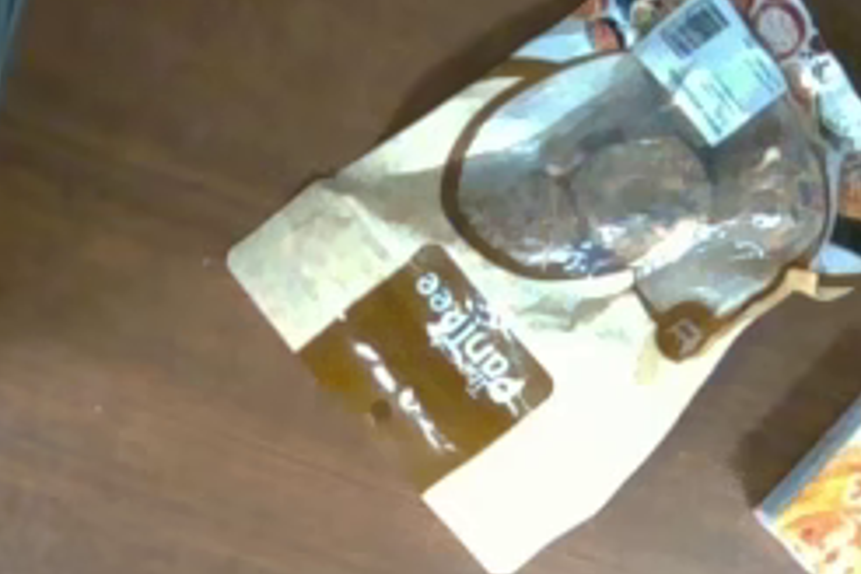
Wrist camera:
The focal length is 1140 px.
- From end to end, how long is the snack packet at [512, 285]? No need to be exact. Write numbers in words.
- Twenty-two centimetres.
- How about the snack packet at [512, 285], does it exceed 30 centimetres across? (yes/no)
- No.
